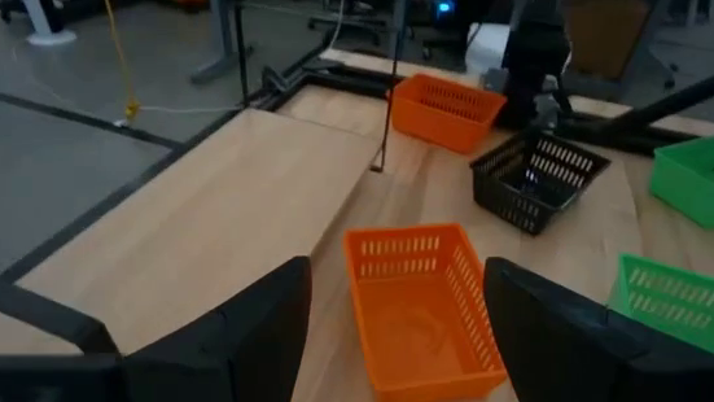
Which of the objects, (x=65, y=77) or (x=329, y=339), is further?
(x=65, y=77)

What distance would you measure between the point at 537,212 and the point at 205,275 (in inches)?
13.29

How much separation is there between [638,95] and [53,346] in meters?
3.490

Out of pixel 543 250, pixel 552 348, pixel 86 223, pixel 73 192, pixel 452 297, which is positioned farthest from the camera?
pixel 73 192

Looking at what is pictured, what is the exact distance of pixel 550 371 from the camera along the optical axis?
2.97 inches

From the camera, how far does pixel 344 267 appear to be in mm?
416

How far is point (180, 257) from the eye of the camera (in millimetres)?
355

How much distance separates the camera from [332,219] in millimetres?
413

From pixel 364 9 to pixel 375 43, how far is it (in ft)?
1.696

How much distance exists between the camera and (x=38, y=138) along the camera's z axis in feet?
6.931

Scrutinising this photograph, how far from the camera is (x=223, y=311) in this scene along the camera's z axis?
0.246ft

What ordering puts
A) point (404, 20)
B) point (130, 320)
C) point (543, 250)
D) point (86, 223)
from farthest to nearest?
point (404, 20)
point (86, 223)
point (543, 250)
point (130, 320)

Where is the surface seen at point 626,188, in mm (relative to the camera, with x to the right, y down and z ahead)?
(368, -17, 559)

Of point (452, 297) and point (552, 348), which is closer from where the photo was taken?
point (552, 348)

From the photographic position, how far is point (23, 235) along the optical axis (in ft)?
5.209

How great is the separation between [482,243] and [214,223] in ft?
0.916

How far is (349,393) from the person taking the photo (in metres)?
0.315

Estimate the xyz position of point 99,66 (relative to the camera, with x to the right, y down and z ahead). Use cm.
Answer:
(-172.3, -89.7, 283.5)

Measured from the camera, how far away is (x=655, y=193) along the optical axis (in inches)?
21.50

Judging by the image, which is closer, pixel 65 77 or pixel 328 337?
pixel 328 337

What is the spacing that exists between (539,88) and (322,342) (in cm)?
52.2

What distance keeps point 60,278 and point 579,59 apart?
2.445 metres

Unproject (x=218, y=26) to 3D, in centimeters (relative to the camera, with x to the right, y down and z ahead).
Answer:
(-95.7, -120.6, 292.9)
